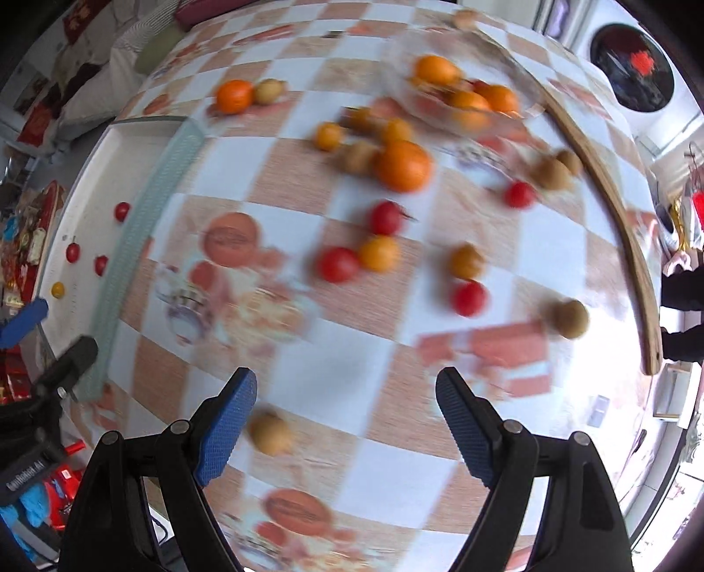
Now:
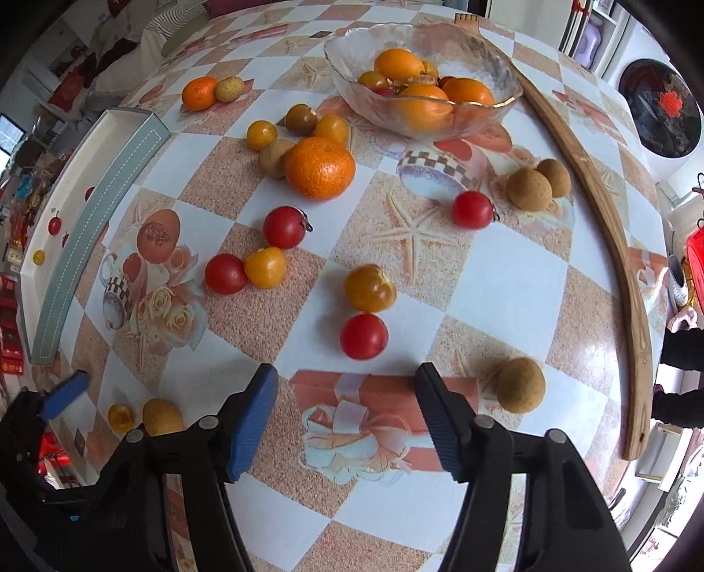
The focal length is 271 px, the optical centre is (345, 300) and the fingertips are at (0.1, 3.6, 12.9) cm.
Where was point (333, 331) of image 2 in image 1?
[441, 300]
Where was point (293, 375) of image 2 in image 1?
[414, 342]
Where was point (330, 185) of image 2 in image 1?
[418, 181]
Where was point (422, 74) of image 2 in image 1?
[457, 79]
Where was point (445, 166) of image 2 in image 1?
[489, 159]
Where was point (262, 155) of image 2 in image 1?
[337, 154]
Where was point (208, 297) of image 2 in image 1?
[315, 289]
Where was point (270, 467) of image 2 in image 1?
[401, 429]
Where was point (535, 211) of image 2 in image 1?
[558, 190]
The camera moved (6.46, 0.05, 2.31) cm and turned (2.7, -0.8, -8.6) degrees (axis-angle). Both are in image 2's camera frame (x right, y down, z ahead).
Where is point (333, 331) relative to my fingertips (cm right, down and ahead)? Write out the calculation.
Same point in image 1: (441, 300)
Lens distortion: small
Corrected for the turn = (441, 300) rotated by (-2.7, 0.8, 8.6) degrees = (443, 328)
Parallax in x = 443 - 333 = 110 px
Pixels from centre = 443 - 345 = 98 px
Depth = (focal length * move right - pixels from centre * move ahead) / parallax = (271 * 6.46 - 98 * 2.31) / 110 = (1750.66 - 226.38) / 110 = 1524.28 / 110 = 13.9 cm
Right of the camera = (x - centre x) * depth / focal length = (333 - 345) * 13.9 / 271 = -0.6 cm
Down from the camera = (y - centre y) * depth / focal length = (331 - 300) * 13.9 / 271 = 1.6 cm
From the fingertips = (right, down, depth) - fingertips = (-0.6, 1.6, 13.9) - (0.1, 3.6, 12.9) = (-0.7, -2.0, 1.0) cm
Is that point where the fingertips would close? maybe
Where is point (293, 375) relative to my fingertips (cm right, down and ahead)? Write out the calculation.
Same point in image 1: (414, 342)
Lens distortion: small
Corrected for the turn = (414, 342) rotated by (-2.7, 0.8, 8.6) degrees = (411, 366)
Parallax in x = 411 - 293 = 118 px
Pixels from centre = 411 - 345 = 66 px
Depth = (focal length * move right - pixels from centre * move ahead) / parallax = (271 * 6.46 - 66 * 2.31) / 118 = (1750.66 - 152.46) / 118 = 1598.2 / 118 = 13.5 cm
Right of the camera ~ -2.7 cm
Down from the camera ~ 3.9 cm
From the fingertips = (right, down, depth) - fingertips = (-2.7, 3.9, 13.5) - (0.1, 3.6, 12.9) = (-2.8, 0.3, 0.6) cm
Is that point where the fingertips would close? maybe
